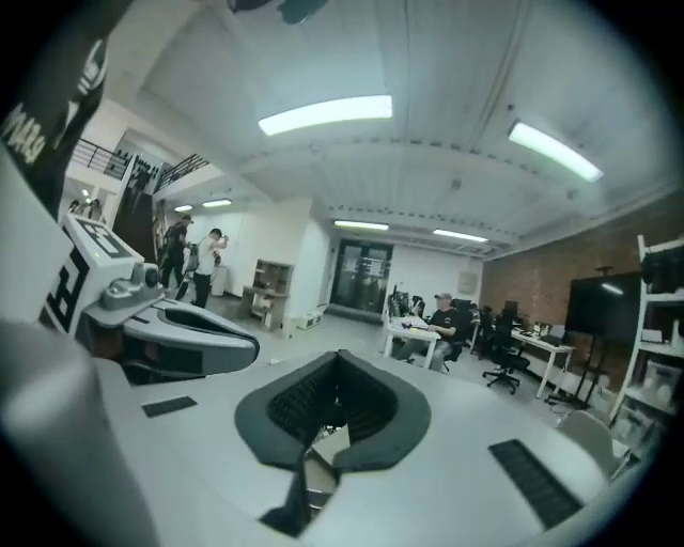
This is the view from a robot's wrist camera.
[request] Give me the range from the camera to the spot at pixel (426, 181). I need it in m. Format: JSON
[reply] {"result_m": 2.106}
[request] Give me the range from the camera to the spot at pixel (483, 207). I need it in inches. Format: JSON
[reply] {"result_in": 87.7}
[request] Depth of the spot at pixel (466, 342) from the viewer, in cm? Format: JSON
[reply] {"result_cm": 329.6}
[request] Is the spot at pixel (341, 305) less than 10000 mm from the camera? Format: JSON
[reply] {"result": true}
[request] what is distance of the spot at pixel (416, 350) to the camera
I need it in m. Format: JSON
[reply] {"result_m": 1.798}
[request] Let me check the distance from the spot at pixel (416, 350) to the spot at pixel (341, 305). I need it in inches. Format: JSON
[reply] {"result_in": 139.4}
